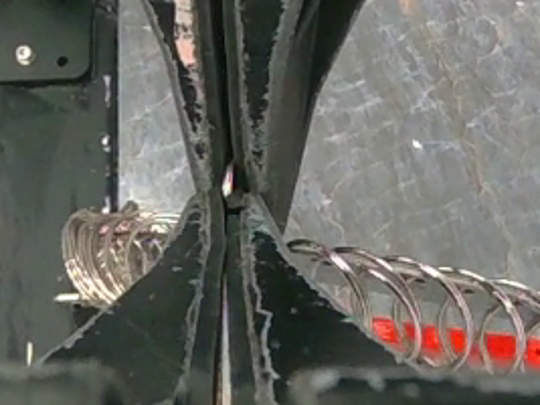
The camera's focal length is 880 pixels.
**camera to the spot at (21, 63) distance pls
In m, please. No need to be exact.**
approximately 0.47m

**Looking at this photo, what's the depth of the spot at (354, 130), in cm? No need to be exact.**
approximately 47cm

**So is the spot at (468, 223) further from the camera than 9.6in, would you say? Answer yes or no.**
yes

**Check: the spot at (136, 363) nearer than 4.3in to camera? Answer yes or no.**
yes

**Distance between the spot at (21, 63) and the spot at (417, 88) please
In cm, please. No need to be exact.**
approximately 22cm

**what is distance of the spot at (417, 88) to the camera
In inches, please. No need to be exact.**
approximately 19in

